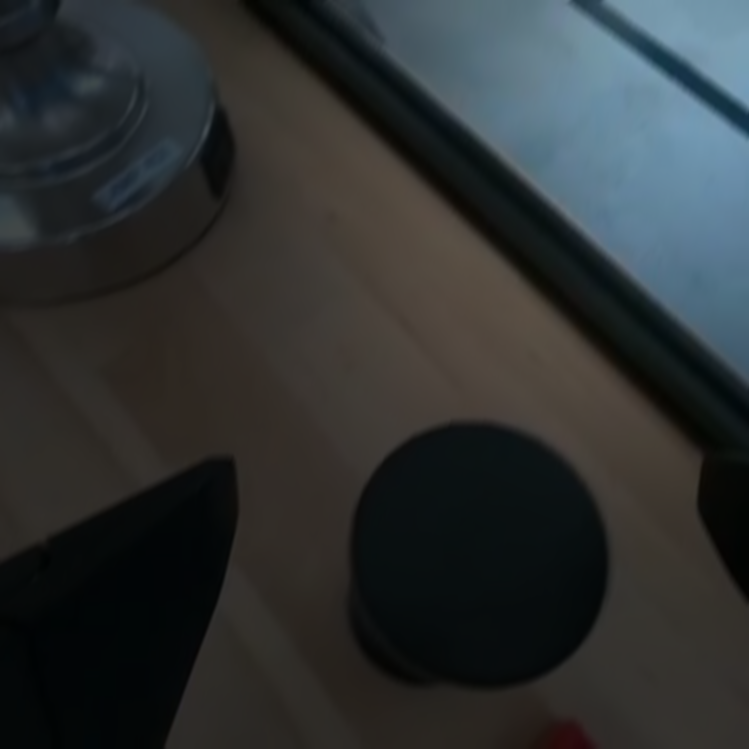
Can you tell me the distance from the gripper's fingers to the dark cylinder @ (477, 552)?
0.6 inches
